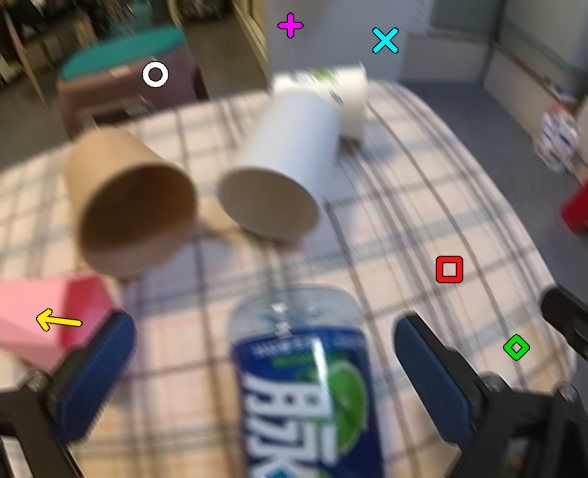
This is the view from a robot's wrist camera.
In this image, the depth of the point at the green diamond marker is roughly 18.3 centimetres.
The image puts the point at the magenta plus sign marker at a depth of 96.3 centimetres.
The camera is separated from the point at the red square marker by 21.8 centimetres.
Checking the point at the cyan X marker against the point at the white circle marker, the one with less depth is the point at the white circle marker.
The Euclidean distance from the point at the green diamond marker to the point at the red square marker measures 8.5 centimetres.
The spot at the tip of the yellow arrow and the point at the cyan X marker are 140.5 centimetres apart.
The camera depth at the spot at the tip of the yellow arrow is 12.6 centimetres.
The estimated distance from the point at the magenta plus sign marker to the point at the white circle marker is 67.6 centimetres.
